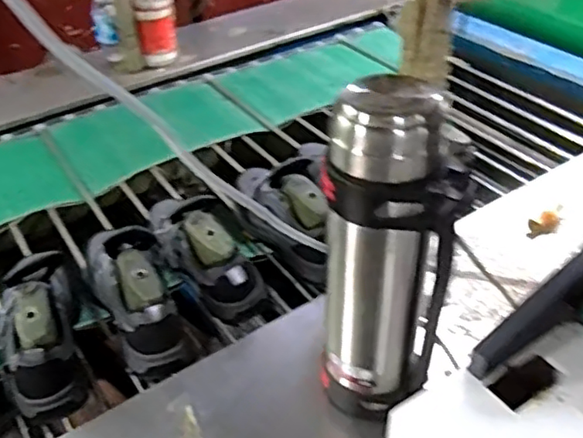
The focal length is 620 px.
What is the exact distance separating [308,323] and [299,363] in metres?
0.061

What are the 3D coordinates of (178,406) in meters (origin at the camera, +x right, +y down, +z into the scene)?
(-0.138, 0.230, 0.755)

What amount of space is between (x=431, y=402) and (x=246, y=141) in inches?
31.85

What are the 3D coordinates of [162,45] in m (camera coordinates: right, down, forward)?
(-0.294, -0.397, 1.409)

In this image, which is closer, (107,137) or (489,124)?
(107,137)

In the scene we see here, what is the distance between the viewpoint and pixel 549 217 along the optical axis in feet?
3.231

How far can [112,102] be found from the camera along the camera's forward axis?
134.7 centimetres

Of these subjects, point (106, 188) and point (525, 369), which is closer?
point (525, 369)

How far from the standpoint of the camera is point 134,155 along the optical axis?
1185 mm

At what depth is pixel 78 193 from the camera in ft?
3.709

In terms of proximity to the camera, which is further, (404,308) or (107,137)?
(107,137)

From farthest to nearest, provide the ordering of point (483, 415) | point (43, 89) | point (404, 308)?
point (43, 89) → point (404, 308) → point (483, 415)

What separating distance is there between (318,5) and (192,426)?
50.49 inches

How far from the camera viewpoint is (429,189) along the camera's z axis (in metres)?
0.541

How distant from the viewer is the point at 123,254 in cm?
83.6

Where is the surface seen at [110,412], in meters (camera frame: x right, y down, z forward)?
(-0.221, 0.237, 0.753)

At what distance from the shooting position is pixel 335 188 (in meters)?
0.588

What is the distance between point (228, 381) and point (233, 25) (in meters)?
1.117

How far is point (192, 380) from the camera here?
794 mm

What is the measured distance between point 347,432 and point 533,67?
1117 mm

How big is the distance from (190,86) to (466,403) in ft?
3.580

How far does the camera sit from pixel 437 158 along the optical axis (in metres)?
0.560

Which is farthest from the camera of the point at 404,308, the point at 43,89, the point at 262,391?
the point at 43,89
